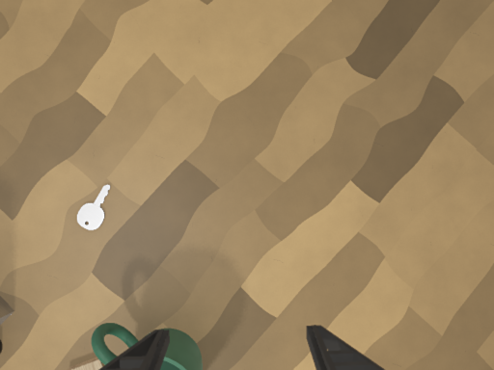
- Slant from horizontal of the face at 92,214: 0°
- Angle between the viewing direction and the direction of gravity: 3°
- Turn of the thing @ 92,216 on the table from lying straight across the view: 61°
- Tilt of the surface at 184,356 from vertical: 5°
